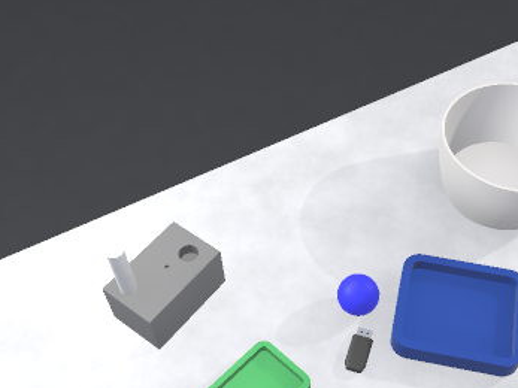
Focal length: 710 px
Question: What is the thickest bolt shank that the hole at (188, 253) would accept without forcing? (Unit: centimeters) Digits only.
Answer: 1.9

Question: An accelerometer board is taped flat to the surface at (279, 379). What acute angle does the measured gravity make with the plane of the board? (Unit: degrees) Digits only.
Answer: 90

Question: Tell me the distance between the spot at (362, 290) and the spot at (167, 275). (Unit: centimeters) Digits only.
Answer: 17.7

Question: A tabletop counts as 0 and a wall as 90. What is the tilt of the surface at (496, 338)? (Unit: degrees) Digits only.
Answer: 0

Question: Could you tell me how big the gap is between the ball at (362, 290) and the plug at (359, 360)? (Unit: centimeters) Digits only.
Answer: 1.0

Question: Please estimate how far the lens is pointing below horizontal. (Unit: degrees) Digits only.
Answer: 51

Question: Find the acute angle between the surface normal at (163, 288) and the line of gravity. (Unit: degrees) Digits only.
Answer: 0

